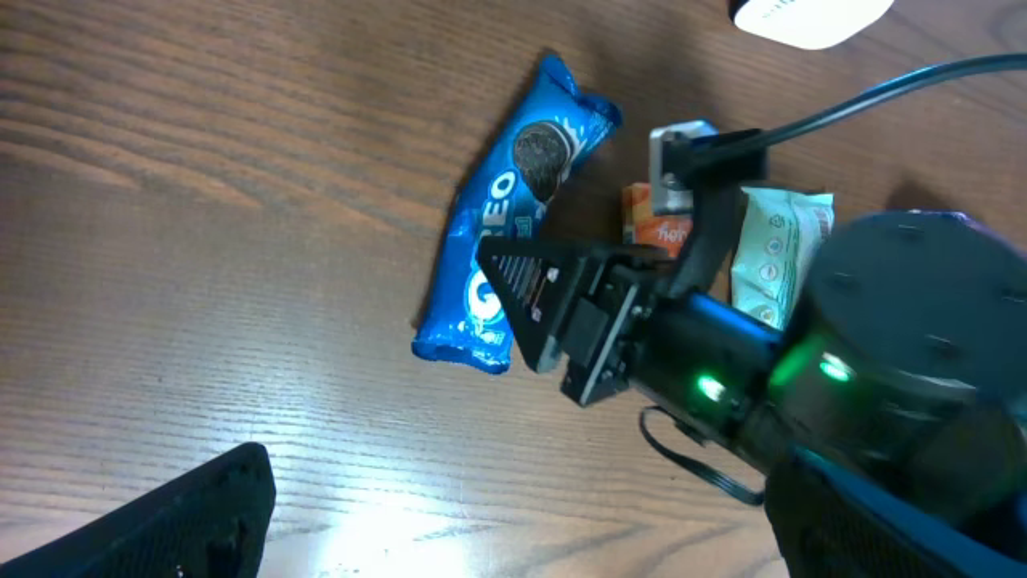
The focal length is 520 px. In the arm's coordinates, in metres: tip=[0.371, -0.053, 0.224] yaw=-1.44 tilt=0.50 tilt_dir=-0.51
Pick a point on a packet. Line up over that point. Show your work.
Packet: pixel (790, 217)
Spot straight below the gripper: (397, 323)
Gap right in the picture ≈ 0.260 m
Gap up in the picture ≈ 0.070 m
Picture right, in the arm's axes = (cos(yaw), sin(yaw)) = (cos(-1.44), sin(-1.44)) = (0.130, -0.991)
Picture up, in the arm's axes = (-sin(yaw), cos(yaw)) = (0.991, 0.130)
Move = gap right × picture right + gap up × picture up = 0.260 × (0.130, -0.991) + 0.070 × (0.991, 0.130) = (0.103, -0.249) m
Target = tip + move = (0.371, -0.053) + (0.103, -0.249) = (0.474, -0.302) m
Length of the move = √(0.103² + (-0.249)²) = 0.269 m
Lined up already (within 0.02 m)? 0.269 ≥ 0.02, so no
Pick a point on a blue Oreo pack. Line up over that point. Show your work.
Blue Oreo pack: pixel (562, 122)
Spot straight below the gripper: (397, 323)
Gap right in the picture ≈ 0.091 m
Gap up in the picture ≈ 0.119 m
Picture right, in the arm's axes = (cos(yaw), sin(yaw)) = (cos(-1.44), sin(-1.44)) = (0.130, -0.991)
Picture up, in the arm's axes = (-sin(yaw), cos(yaw)) = (0.991, 0.130)
Move = gap right × picture right + gap up × picture up = 0.091 × (0.130, -0.991) + 0.119 × (0.991, 0.130) = (0.130, -0.075) m
Target = tip + move = (0.371, -0.053) + (0.130, -0.075) = (0.501, -0.128) m
Length of the move = √(0.130² + (-0.075)²) = 0.150 m
Lined up already (within 0.02 m)? 0.150 ≥ 0.02, so no
